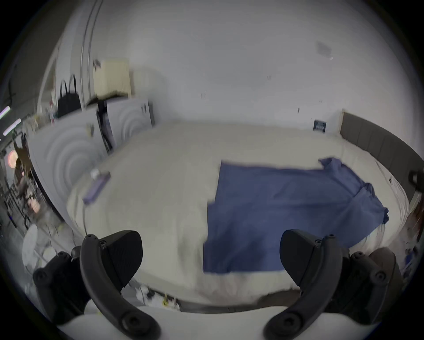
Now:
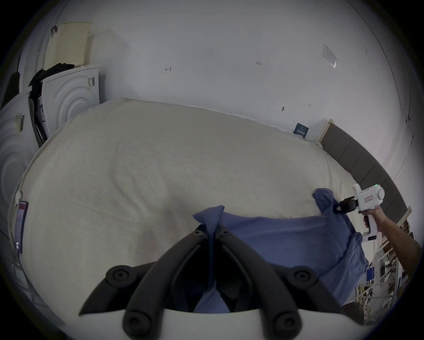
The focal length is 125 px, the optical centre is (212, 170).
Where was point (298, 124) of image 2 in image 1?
[315, 121]
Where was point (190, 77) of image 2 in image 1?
[221, 99]
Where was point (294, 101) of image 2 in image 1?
[306, 101]
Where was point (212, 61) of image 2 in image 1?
[234, 84]
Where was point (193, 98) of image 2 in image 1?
[226, 115]
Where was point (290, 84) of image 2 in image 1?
[298, 87]
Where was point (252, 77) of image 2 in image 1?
[267, 90]
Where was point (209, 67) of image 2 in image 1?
[233, 89]
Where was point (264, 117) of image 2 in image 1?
[285, 121]
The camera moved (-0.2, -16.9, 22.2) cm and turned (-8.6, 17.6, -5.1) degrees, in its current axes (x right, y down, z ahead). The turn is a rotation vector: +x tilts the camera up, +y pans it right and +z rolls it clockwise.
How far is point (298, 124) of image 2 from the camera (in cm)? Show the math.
Same point in image 1: (315, 121)
Lens distortion: too large to triangulate
Estimated depth ≈ 98.1 cm
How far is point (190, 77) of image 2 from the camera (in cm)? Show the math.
Same point in image 1: (221, 99)
Lens distortion: too large to triangulate
Estimated depth ≈ 76.1 cm
